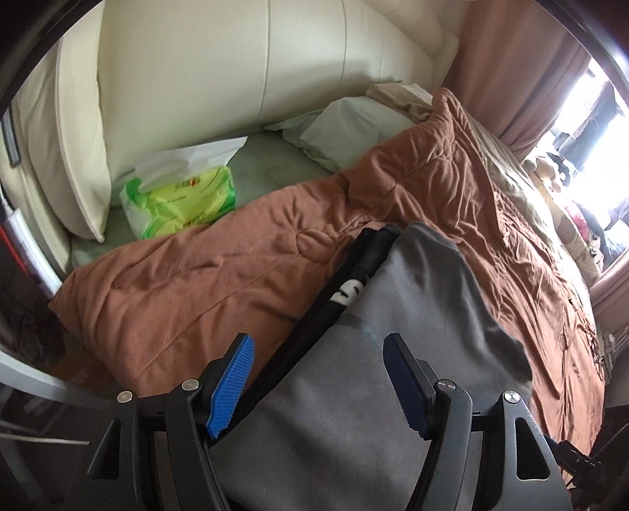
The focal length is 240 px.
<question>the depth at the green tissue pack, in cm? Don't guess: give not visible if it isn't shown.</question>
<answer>23.9 centimeters.</answer>
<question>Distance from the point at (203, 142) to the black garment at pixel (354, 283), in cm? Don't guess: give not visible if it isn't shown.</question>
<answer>30.2 centimeters.</answer>
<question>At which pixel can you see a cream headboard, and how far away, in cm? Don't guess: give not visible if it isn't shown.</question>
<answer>(236, 71), 24.0 centimeters</answer>
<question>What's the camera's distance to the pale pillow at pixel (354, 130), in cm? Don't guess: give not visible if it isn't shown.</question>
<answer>38.6 centimeters.</answer>
